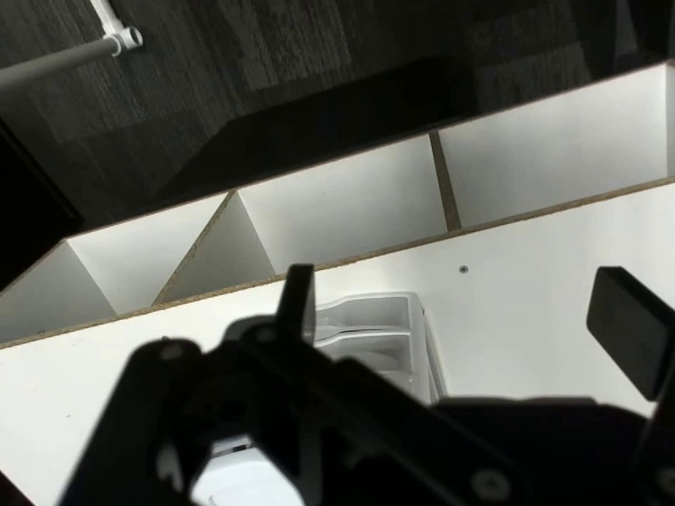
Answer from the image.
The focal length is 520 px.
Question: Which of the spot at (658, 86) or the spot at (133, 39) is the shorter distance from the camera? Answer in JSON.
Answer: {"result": "spot at (658, 86)"}

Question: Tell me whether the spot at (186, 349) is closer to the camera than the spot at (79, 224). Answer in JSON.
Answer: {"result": true}

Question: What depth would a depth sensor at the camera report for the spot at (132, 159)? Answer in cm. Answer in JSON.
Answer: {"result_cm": 131.9}

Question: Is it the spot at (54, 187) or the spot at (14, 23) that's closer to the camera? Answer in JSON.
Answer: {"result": "spot at (14, 23)"}

